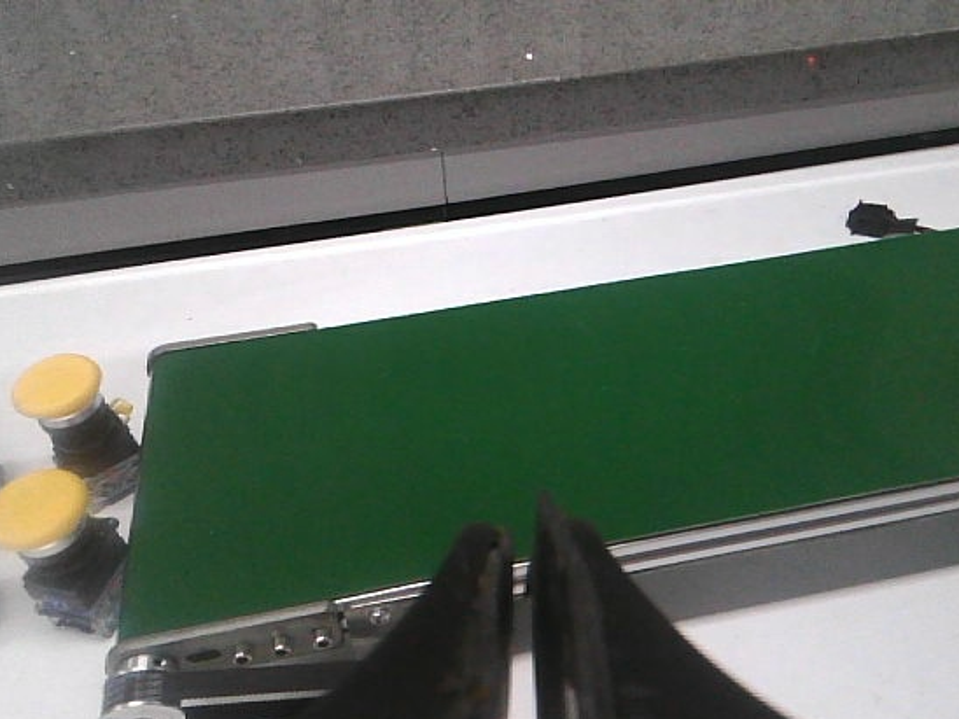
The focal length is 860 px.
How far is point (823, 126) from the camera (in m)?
0.606
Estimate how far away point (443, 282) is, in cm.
54.6
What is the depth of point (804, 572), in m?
0.371
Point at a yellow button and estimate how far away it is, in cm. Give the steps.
Location: (56, 385)
Edges: (14, 386), (98, 386)
Size in the image = 98 - 14 = 84 px
Physical size ≈ 3.7 cm
Depth = focal length × physical size / size in the image = 860 × 3.7 / 84 = 37.9 cm
